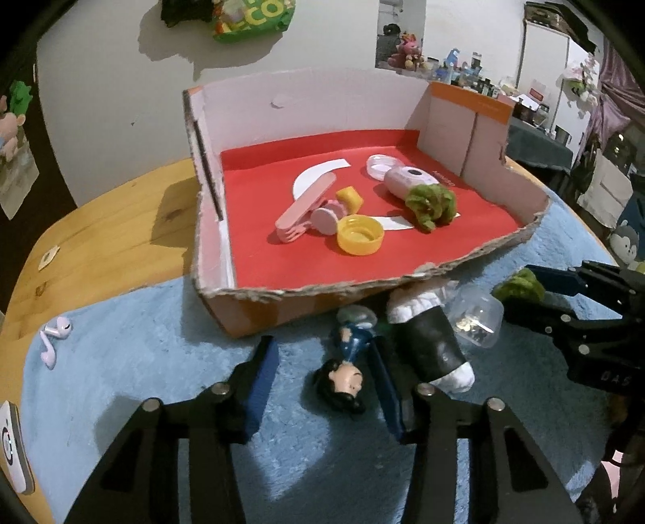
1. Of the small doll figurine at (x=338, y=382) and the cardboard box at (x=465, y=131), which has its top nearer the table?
small doll figurine
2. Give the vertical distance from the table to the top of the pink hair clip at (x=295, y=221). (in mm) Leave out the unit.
30
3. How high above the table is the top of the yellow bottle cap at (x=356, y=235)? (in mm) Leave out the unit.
18
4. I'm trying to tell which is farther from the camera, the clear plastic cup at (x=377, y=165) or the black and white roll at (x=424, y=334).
clear plastic cup
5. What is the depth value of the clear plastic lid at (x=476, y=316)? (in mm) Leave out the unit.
129
